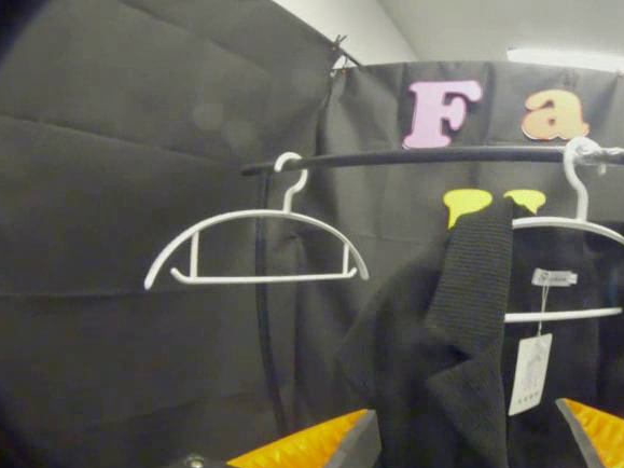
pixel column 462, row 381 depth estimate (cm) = 20.0
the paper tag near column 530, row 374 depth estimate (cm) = 26.0
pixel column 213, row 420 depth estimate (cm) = 96.8
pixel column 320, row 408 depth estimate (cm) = 123.8
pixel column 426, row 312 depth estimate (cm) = 23.0
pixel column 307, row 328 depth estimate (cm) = 127.8
